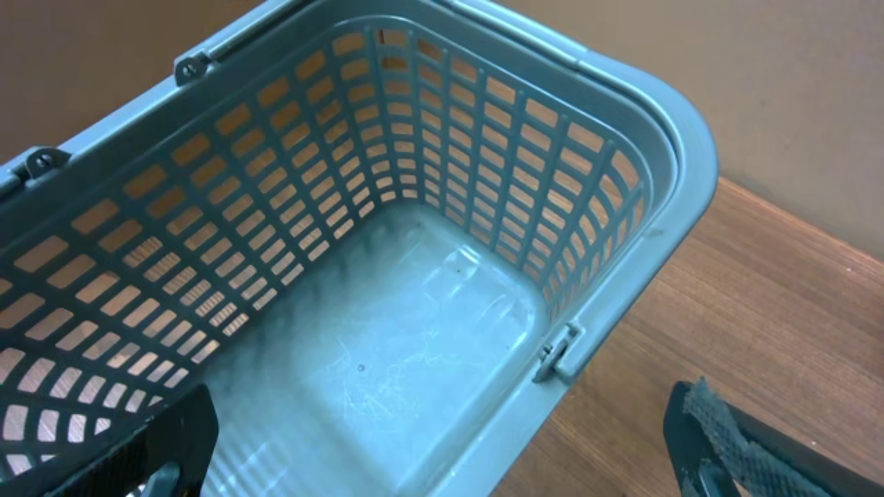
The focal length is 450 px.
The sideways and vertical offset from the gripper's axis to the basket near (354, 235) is 9.9 cm left and 13.4 cm down.
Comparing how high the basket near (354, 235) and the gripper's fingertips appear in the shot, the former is higher.
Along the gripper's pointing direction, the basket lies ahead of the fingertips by 38.5 cm.
